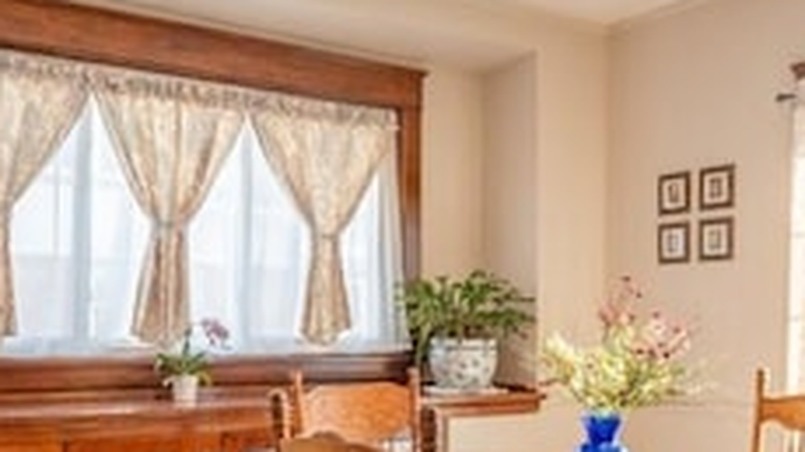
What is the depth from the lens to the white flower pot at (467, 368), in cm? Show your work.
Opposite edges: (426, 364), (499, 364)
True size parallel to the image plane ≈ 33.7 cm
Size in pixels = 499 - 426 = 73 px
Focal length ≈ 960 px
Distance = focal length · true size / size in pixels = 960 · 33.7 / 73 = 443.2 cm
